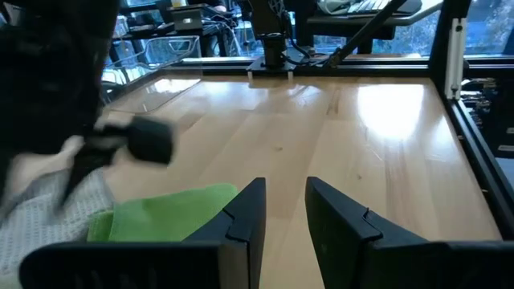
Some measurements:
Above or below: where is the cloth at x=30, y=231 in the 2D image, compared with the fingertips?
below

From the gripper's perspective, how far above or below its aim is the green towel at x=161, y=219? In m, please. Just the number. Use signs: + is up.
-0.119

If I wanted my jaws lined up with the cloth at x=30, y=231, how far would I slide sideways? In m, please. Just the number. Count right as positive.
-0.269

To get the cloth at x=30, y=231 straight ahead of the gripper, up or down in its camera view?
down

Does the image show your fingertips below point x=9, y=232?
no

